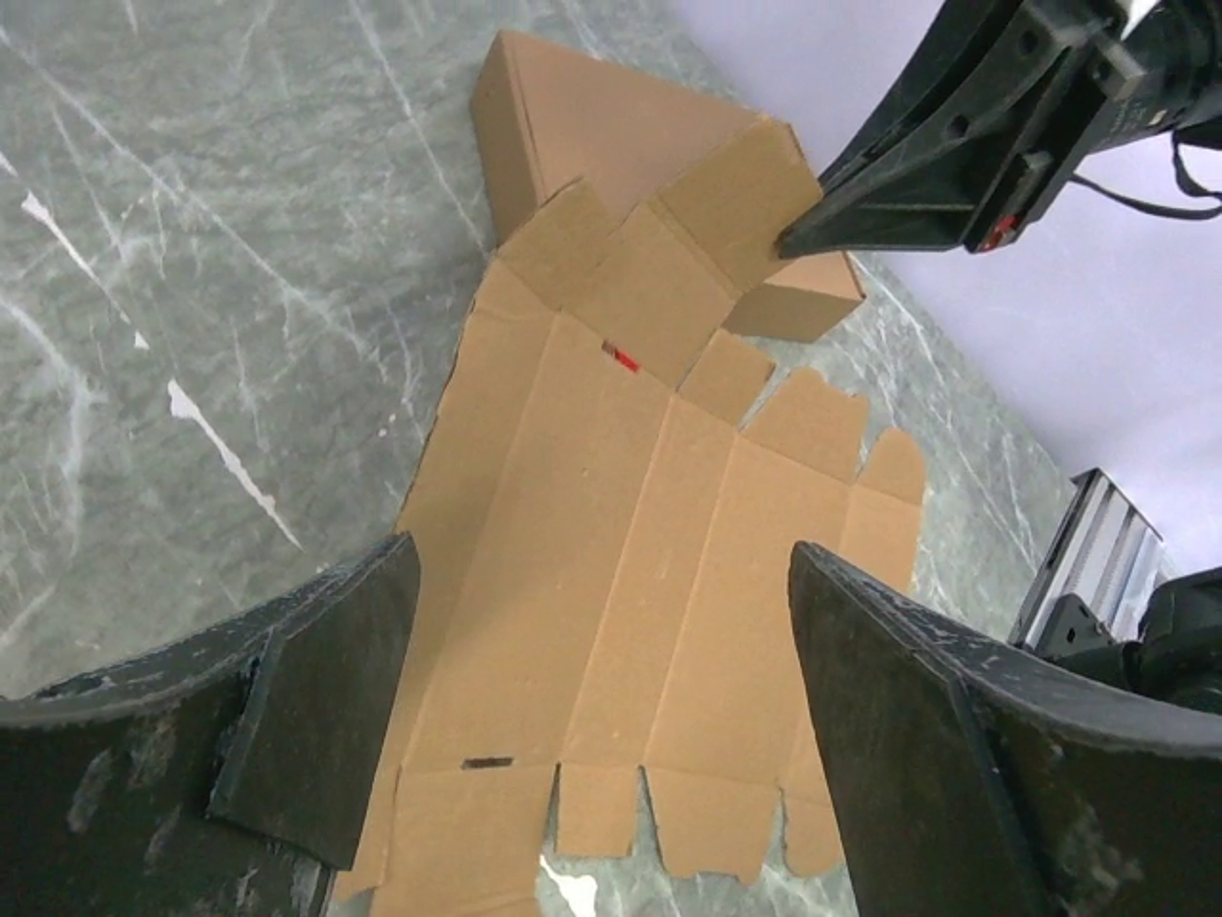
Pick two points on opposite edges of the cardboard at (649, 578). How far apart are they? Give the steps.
Real span ≈ 30.5 cm
Endpoints: (602, 854), (725, 141)
Apparent span = √((725 − 602)² + (854 − 141)²) = 724 px
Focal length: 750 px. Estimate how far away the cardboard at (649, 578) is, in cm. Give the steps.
Distance = focal length × real span ÷ apparent span = 750 × 30.5 ÷ 724 = 31.6 cm
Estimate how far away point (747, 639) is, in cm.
39.1
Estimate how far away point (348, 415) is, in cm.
38.2
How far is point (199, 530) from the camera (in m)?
0.324
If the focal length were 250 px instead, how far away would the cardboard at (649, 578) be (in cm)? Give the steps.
Distance = focal length × real span ÷ apparent span = 250 × 30.5 ÷ 724 = 10.5 cm
